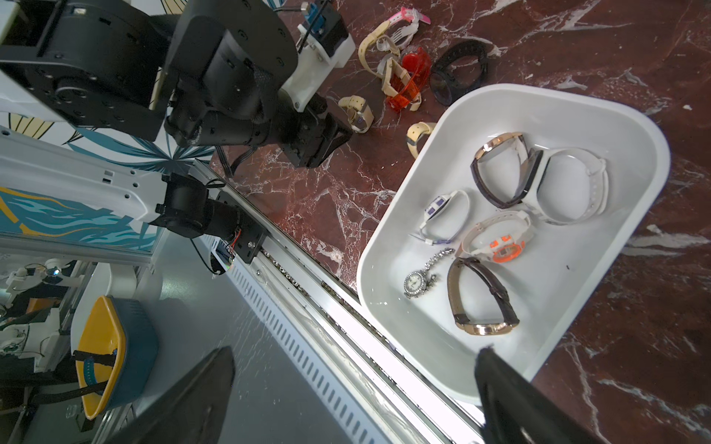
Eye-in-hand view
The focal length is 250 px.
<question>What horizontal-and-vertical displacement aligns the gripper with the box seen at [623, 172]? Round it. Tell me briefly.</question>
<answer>Just 22 centimetres right and 3 centimetres up.</answer>
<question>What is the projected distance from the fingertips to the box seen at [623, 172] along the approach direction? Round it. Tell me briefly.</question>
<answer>Roughly 14 centimetres ahead of the tips.</answer>
